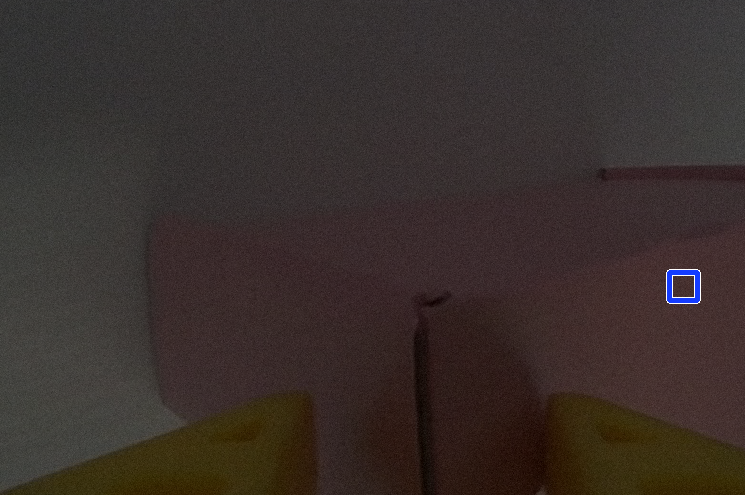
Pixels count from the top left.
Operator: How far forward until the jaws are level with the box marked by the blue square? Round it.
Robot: Approx. 2 centimetres
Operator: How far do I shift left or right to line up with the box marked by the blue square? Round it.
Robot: 4 centimetres right
